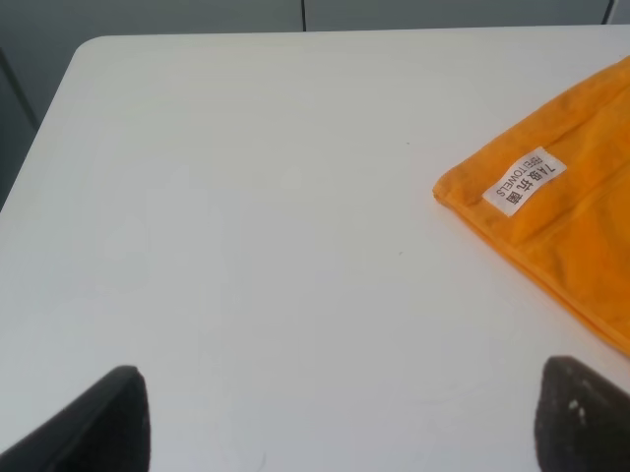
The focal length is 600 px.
the point at (x=447, y=143) z-depth ... 0.542 m
greater camera distance (the point at (x=403, y=231), the point at (x=261, y=44)) ... The point at (x=261, y=44)
spatial distance the point at (x=110, y=144) to the towel at pixel (x=571, y=226) ... 0.398 m
depth of the towel at pixel (x=571, y=226) ... 0.457 m
camera-to-point at (x=216, y=73) distance ... 0.615 m
the point at (x=99, y=393)-the point at (x=567, y=174) closer to camera ... The point at (x=99, y=393)
camera range to the point at (x=110, y=144) ... 0.549 m
